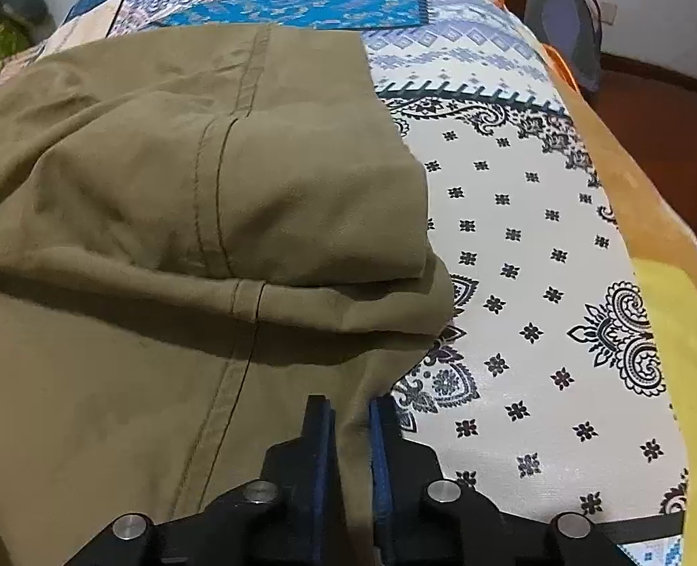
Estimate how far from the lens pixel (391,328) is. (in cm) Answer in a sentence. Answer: Along the camera's viewing axis, pixel (391,328) is 14.6 cm out.
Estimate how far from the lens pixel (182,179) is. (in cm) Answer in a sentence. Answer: Along the camera's viewing axis, pixel (182,179) is 14.1 cm out.
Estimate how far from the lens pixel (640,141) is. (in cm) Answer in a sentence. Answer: Along the camera's viewing axis, pixel (640,141) is 108.2 cm out.
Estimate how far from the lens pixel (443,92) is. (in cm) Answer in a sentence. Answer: Along the camera's viewing axis, pixel (443,92) is 25.3 cm out.
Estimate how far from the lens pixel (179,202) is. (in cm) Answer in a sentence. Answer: Along the camera's viewing axis, pixel (179,202) is 14.0 cm out.
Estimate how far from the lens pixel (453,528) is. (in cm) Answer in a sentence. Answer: Along the camera's viewing axis, pixel (453,528) is 6.7 cm out.
